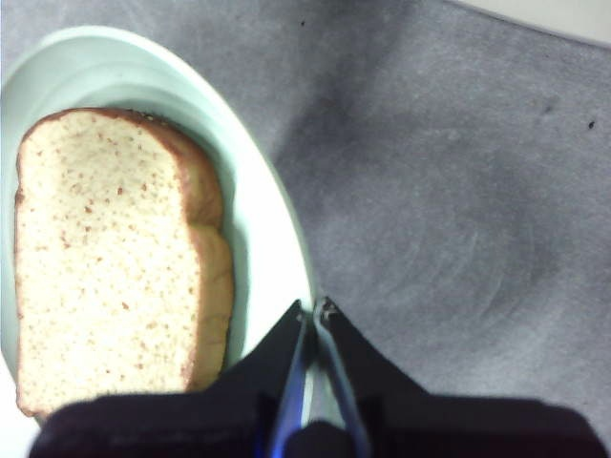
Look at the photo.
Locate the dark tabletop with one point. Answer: [458, 190]
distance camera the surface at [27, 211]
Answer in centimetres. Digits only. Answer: 18.9
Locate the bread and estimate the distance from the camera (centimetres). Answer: [106, 258], 17.5cm
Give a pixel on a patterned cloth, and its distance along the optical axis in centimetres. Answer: Not in frame
